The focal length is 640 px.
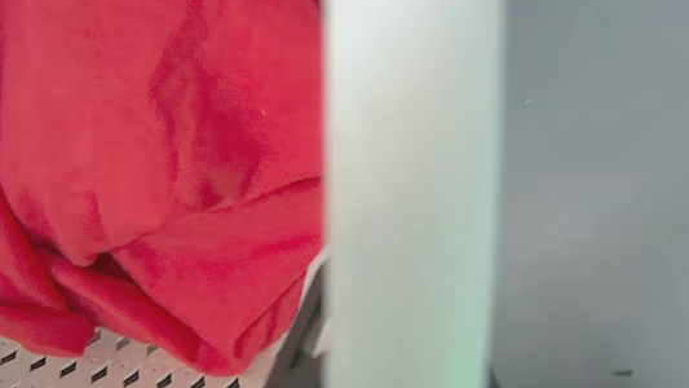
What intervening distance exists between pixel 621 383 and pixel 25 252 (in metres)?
0.376

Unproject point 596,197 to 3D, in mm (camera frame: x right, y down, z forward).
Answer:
(157, 2, 394)

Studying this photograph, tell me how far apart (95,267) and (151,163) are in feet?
0.148

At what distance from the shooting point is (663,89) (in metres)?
0.370

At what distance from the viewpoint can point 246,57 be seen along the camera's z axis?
180mm

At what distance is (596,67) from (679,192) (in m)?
0.091

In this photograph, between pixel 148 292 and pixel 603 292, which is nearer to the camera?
pixel 148 292

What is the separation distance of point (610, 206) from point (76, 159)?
12.58 inches

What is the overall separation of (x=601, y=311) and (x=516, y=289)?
0.186ft

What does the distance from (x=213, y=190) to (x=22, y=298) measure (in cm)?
7.3

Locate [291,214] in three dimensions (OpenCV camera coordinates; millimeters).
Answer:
(-16, 6, 190)

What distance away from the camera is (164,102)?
178 mm

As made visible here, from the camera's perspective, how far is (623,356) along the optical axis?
0.411 metres

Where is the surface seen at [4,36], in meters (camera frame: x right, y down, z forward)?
(-0.096, -0.044, 0.185)

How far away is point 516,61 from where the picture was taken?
0.390m

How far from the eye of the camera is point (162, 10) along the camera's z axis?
17.5cm

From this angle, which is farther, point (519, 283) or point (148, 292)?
point (519, 283)

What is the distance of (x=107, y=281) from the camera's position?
0.660 feet

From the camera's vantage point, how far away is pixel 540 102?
0.391 meters

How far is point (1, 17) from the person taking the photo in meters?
0.185
